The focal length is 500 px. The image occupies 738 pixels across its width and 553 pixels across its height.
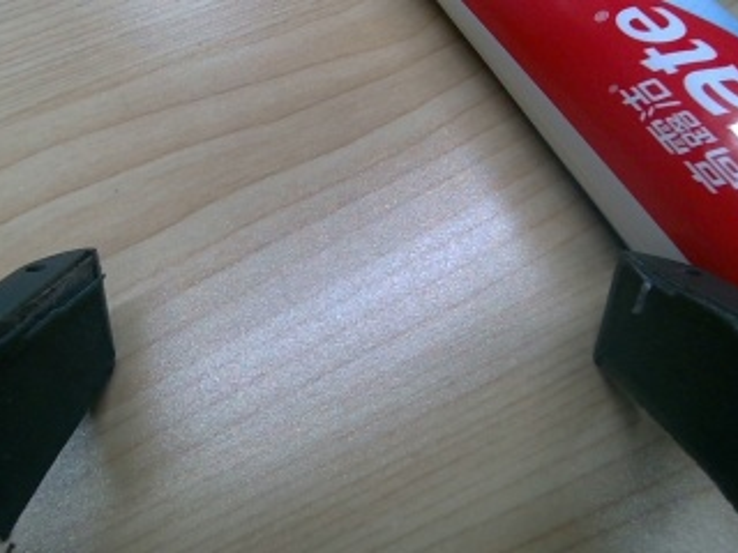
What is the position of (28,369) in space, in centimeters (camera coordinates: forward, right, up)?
(6.1, -4.4, -1.2)

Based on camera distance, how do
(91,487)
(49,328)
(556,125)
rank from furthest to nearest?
(556,125) → (91,487) → (49,328)

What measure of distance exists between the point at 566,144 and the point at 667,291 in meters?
0.05

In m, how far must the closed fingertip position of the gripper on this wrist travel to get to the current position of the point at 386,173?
0.03

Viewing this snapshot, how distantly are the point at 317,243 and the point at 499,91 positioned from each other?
0.06 metres

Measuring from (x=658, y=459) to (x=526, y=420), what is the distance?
0.99 inches

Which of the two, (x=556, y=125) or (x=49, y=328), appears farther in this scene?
(x=556, y=125)

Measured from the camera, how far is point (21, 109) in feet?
0.37

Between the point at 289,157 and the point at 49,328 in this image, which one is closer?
the point at 49,328

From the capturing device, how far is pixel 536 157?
12.2 cm

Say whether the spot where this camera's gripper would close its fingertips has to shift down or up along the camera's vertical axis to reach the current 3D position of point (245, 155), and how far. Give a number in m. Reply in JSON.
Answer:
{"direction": "up", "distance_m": 0.030}

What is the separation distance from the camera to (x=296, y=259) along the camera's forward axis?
4.16 inches

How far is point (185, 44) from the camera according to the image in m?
0.12

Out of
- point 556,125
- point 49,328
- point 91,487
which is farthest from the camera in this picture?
point 556,125

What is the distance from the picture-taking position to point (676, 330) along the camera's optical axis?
7.1 cm

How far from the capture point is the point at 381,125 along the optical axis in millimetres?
121

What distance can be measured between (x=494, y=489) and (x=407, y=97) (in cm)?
9.0

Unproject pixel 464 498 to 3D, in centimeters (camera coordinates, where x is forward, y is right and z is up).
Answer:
(9.2, 1.7, -4.0)

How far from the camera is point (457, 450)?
3.75 inches

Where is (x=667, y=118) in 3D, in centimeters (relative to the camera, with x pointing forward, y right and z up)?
(9.1, 5.2, 2.7)

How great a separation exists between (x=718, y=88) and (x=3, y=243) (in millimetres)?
139

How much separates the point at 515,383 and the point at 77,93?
0.12 m

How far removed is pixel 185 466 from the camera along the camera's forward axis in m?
0.09

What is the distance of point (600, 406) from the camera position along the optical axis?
10.2 centimetres

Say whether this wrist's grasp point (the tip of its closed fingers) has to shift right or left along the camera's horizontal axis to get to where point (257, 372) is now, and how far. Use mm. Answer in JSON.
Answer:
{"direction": "left", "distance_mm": 21}

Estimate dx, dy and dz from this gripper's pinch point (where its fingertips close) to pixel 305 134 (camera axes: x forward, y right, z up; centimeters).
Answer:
(0.6, -1.5, 3.6)
